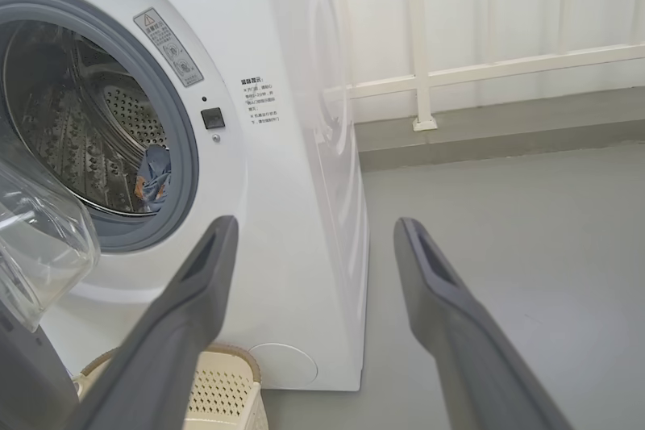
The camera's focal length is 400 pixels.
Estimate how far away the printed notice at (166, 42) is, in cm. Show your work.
Physical span ≈ 8.1 cm
Opposite edges: (143, 13), (196, 82)
Span in the image = √((196 − 143)² + (82 − 13)²) = 87 px
Distance from the camera = focal length × physical span ÷ span in the image = 400 × 8.1 ÷ 87 = 37.2 cm
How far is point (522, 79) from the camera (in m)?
1.16
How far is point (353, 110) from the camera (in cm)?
122.8
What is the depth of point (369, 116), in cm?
122.4
